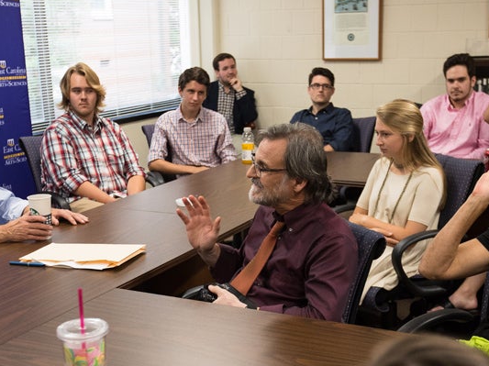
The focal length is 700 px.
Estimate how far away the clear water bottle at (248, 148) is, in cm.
451.6
